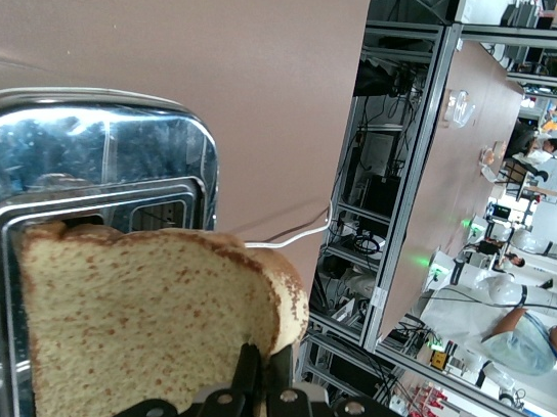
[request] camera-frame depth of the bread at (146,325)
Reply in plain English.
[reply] I'd say 164 millimeters.
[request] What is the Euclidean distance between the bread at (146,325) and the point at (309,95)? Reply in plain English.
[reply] It comes to 532 millimeters.
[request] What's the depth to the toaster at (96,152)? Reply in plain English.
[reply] Roughly 180 millimeters from the viewpoint.
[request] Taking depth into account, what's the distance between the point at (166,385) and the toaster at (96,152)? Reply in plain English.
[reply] Straight line: 107 millimeters.
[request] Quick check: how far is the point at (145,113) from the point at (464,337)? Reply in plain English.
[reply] Close to 2204 millimeters.
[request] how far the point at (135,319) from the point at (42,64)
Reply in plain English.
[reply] Around 254 millimeters.
